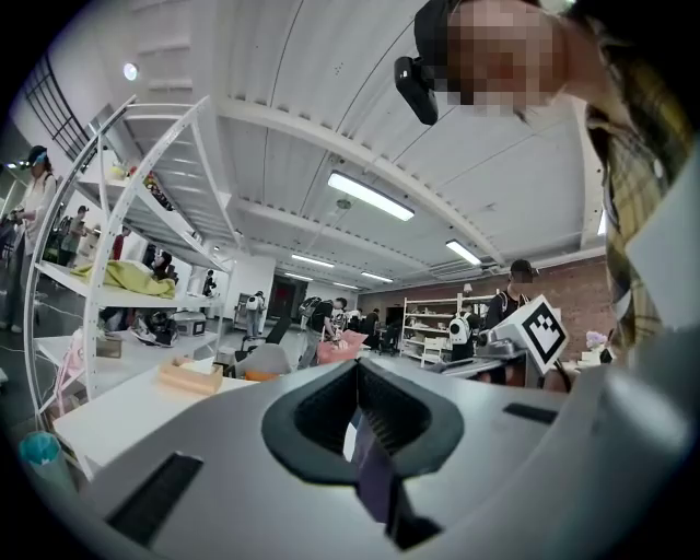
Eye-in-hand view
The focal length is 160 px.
the surface at (252,179) camera depth:
7.1 ft
the surface at (203,254) camera depth:
3.5 ft
the surface at (466,231) camera depth:
7.9 ft
the surface at (488,207) camera depth:
6.5 ft
the surface at (490,228) camera depth:
8.0 ft
the surface at (477,226) camera depth:
8.3 ft
